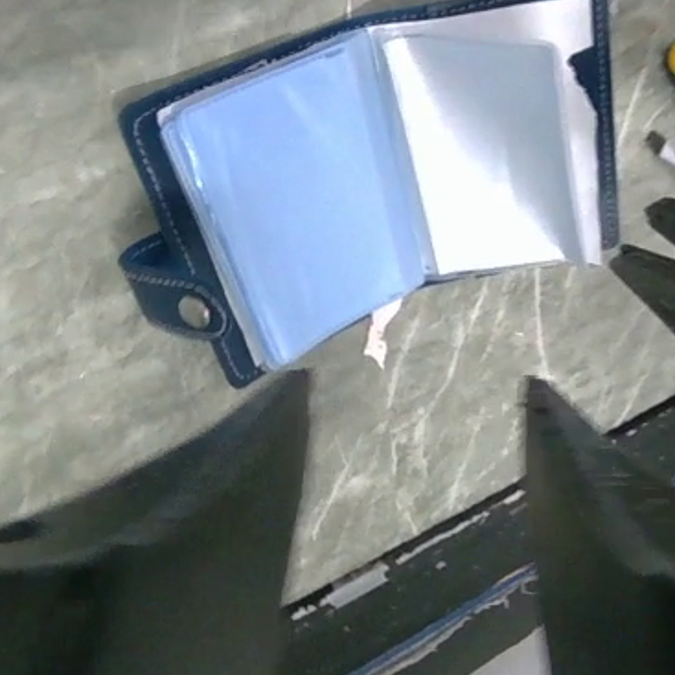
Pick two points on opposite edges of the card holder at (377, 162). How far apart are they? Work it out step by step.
Real size ≈ 9.4 cm
Edge pixels: (329, 27), (419, 286)
Size in the image = √((419 − 329)² + (286 − 27)²) = 274 px
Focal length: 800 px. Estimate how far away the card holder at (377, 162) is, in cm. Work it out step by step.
Distance from the camera = focal length × real size / size in the image = 800 × 9.4 / 274 = 27.4 cm
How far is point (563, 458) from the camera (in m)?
0.101
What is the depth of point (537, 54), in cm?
23.3
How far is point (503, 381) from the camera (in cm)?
36.2
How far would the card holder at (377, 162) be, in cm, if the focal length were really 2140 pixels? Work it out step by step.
Distance from the camera = focal length × real size / size in the image = 2140 × 9.4 / 274 = 73.4 cm
